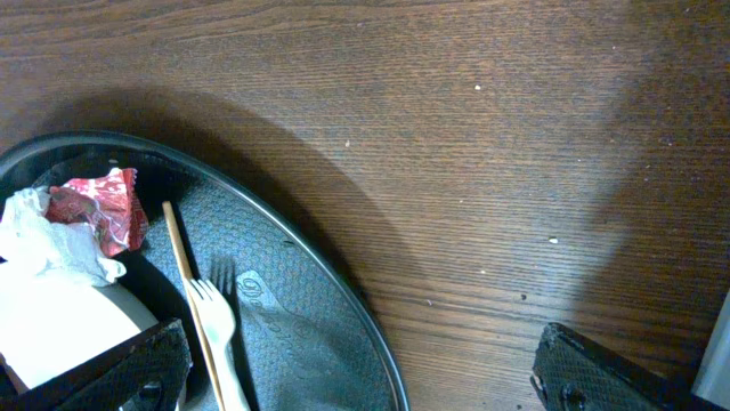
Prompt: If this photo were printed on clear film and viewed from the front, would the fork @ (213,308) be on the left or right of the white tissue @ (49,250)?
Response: Right

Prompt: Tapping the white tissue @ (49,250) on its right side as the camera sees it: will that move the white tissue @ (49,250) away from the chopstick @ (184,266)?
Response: Yes

